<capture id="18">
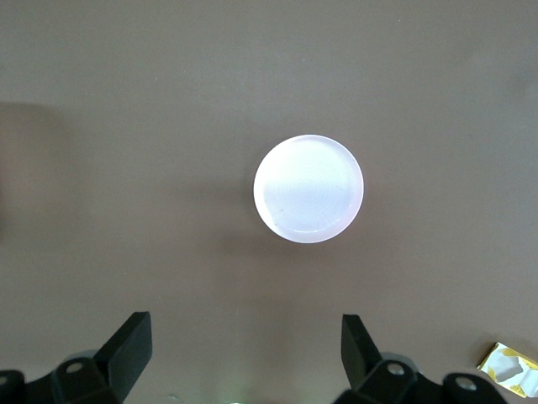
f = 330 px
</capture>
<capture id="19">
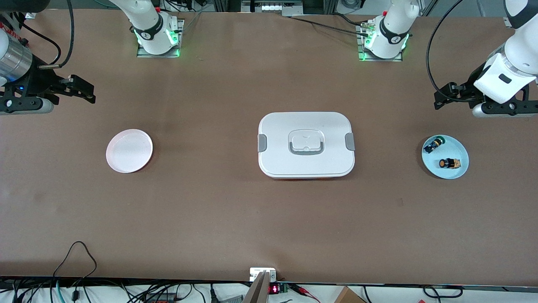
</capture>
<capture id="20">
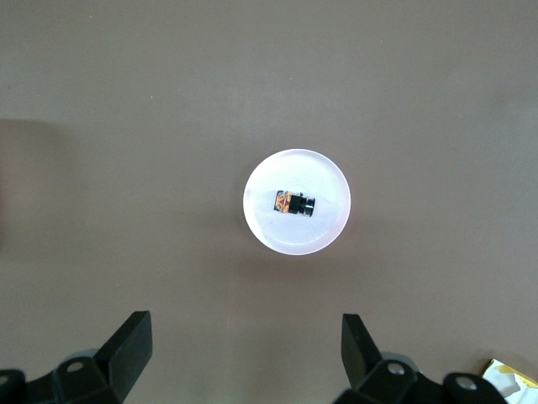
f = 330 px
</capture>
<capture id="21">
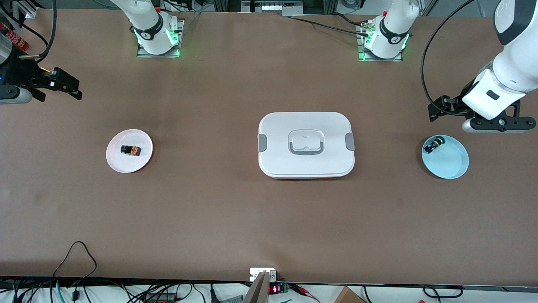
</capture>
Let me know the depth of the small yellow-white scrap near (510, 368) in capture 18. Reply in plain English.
Somewhere near 61.8 centimetres.
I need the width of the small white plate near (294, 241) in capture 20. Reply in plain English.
Maybe 18.6 centimetres.
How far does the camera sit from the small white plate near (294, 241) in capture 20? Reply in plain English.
Depth: 58.3 centimetres.
